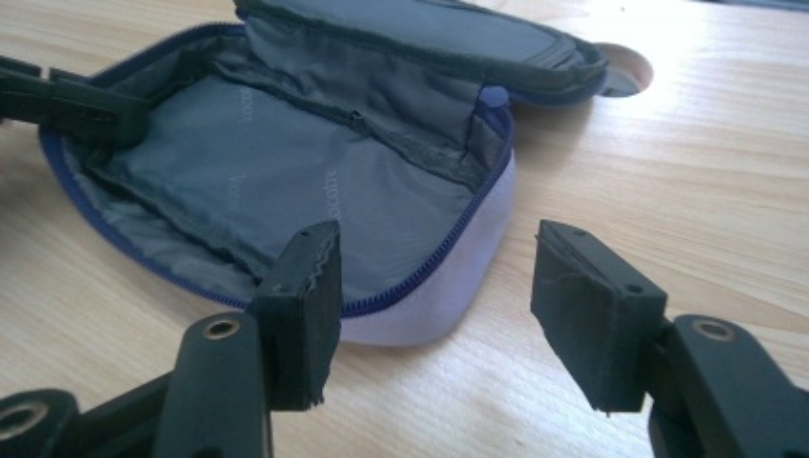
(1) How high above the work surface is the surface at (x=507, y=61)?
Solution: 0.043 m
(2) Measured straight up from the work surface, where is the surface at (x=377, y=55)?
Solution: 0.035 m
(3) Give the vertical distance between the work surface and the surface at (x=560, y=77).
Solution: 0.038 m
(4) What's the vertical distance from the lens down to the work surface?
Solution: 0.163 m
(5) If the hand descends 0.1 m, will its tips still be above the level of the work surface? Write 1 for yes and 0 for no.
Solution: 0
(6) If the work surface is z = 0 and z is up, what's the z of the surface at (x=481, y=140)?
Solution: 0.020 m
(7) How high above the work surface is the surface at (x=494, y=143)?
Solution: 0.023 m
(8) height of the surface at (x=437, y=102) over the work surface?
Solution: 0.026 m
